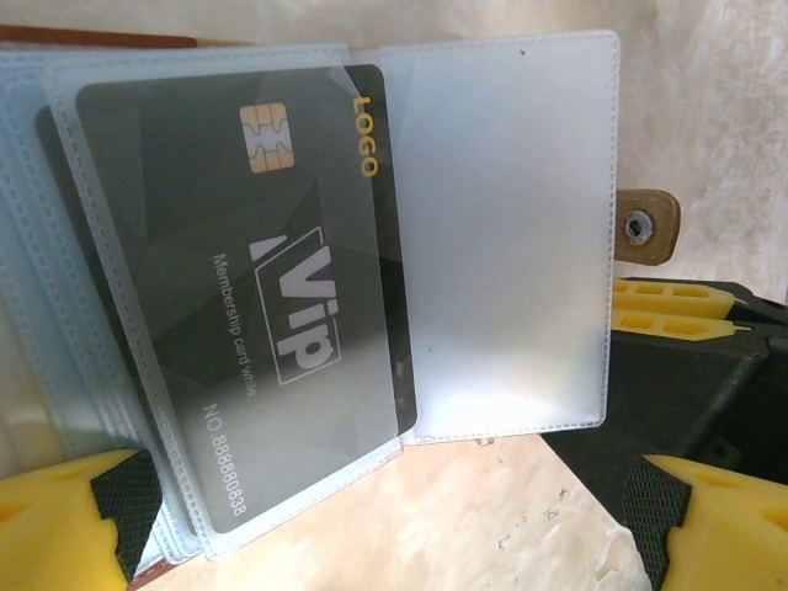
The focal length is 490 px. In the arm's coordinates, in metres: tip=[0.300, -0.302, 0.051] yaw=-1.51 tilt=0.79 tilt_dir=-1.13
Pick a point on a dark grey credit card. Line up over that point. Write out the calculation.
Dark grey credit card: pixel (246, 320)
Spot straight below the gripper: (332, 442)
Offset right in the picture ≈ -0.019 m
Offset up in the picture ≈ 0.030 m
Picture right, in the arm's axes = (cos(yaw), sin(yaw)) = (cos(-1.51), sin(-1.51)) = (0.061, -0.998)
Picture up, in the arm's axes = (-sin(yaw), cos(yaw)) = (0.998, 0.061)
Move = offset right · picture right + offset up · picture up = -0.019 · (0.061, -0.998) + 0.030 · (0.998, 0.061) = (0.029, 0.021) m
Target = tip + move = (0.300, -0.302) + (0.029, 0.021) = (0.329, -0.281) m
Length of the move = √(0.029² + 0.021²) = 0.036 m
Already lined up (within 0.02 m)? 0.036 ≥ 0.02, so no
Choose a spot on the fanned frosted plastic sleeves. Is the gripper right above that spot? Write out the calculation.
Fanned frosted plastic sleeves: pixel (517, 246)
Spot straight below the gripper: (332, 442)
Offset right in the picture ≈ 0.041 m
Offset up in the picture ≈ 0.042 m
Picture right, in the arm's axes = (cos(yaw), sin(yaw)) = (cos(-1.51), sin(-1.51)) = (0.061, -0.998)
Picture up, in the arm's axes = (-sin(yaw), cos(yaw)) = (0.998, 0.061)
Move = offset right · picture right + offset up · picture up = 0.041 · (0.061, -0.998) + 0.042 · (0.998, 0.061) = (0.044, -0.038) m
Target = tip + move = (0.300, -0.302) + (0.044, -0.038) = (0.344, -0.340) m
Length of the move = √(0.044² + (-0.038)²) = 0.058 m
Lined up (within 0.02 m)? 0.058 ≥ 0.02, so no
